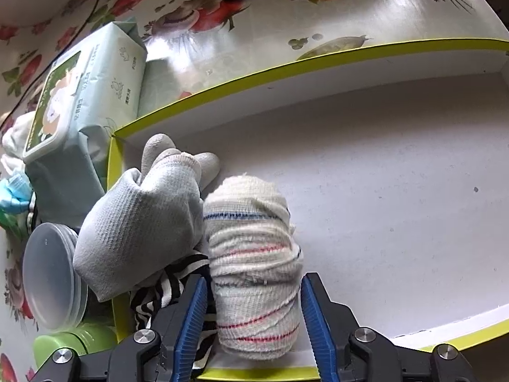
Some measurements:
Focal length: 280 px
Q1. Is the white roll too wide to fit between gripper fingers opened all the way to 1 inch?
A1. yes

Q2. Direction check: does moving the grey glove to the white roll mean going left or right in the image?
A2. right

